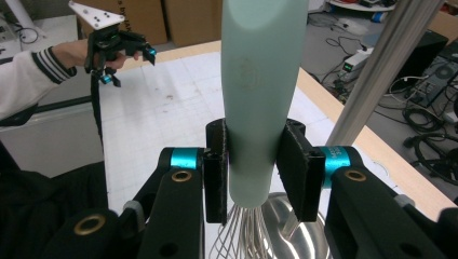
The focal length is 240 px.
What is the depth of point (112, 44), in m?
0.481
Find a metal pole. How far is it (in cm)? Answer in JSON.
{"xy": [413, 15], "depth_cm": 12.1}
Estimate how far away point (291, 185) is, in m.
0.089
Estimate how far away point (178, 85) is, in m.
0.645
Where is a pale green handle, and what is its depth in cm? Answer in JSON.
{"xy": [265, 24], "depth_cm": 6.3}
